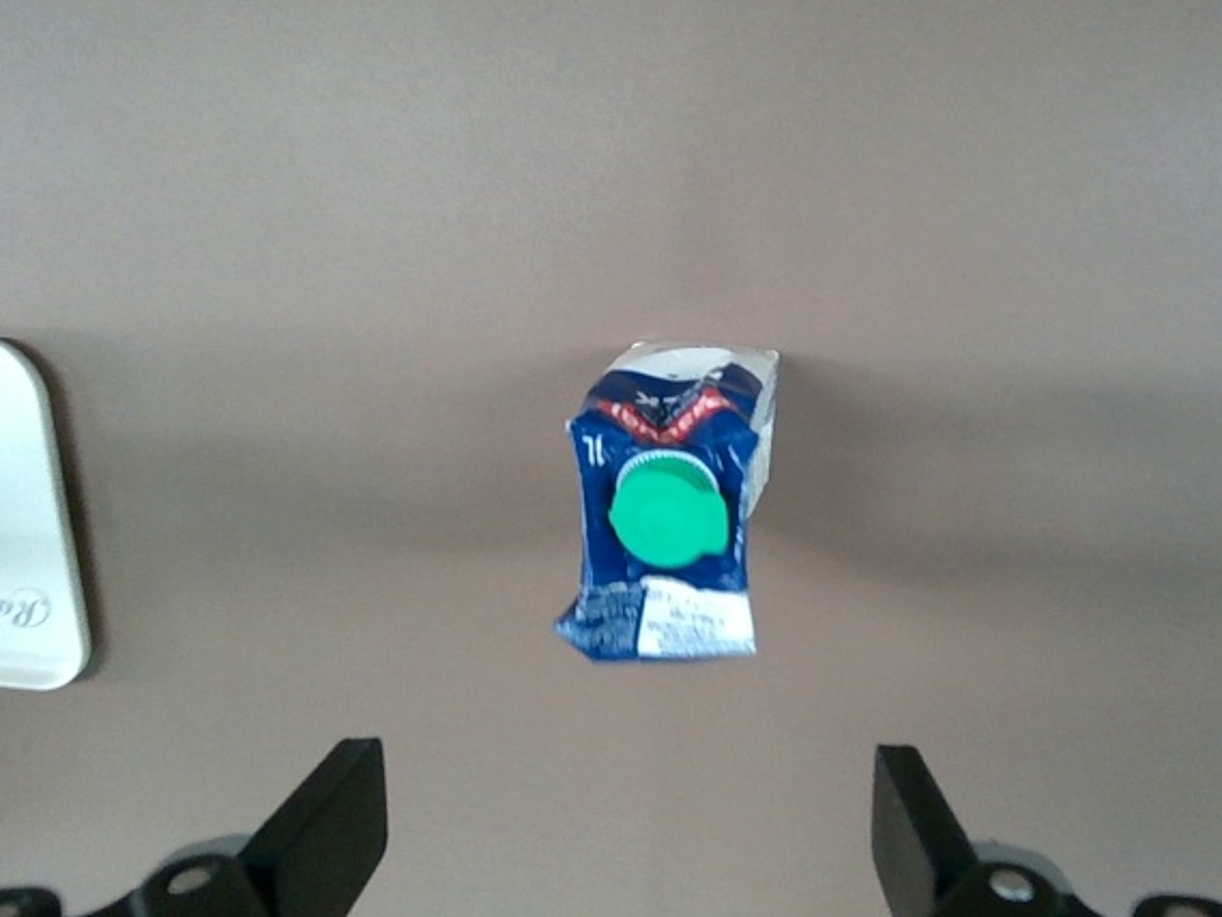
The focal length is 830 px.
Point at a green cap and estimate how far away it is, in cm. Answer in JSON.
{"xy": [671, 518], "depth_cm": 24.2}
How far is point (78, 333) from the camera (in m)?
0.460
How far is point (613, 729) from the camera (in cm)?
49.2
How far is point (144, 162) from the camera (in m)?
0.430
